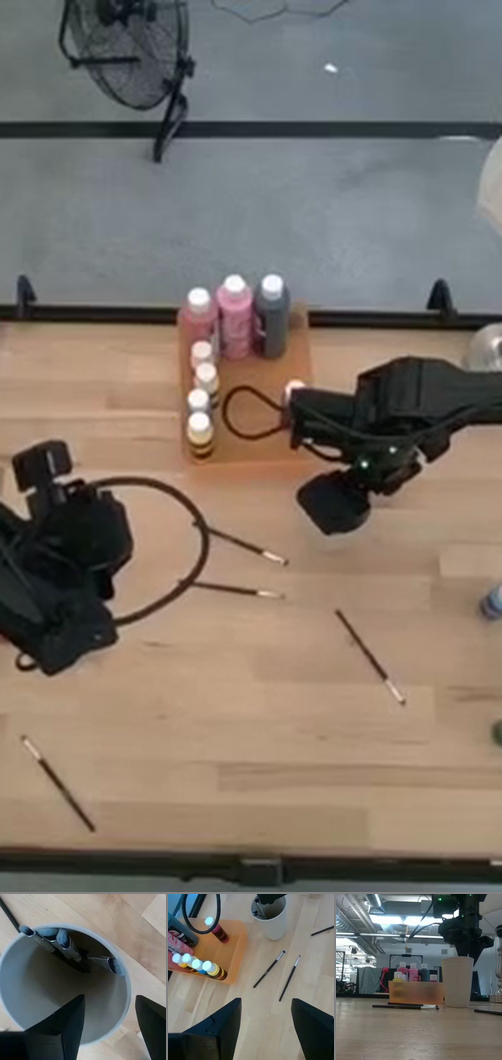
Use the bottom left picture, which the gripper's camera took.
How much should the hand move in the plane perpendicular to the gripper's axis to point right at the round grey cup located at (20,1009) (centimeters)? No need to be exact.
7 cm left and 1 cm down
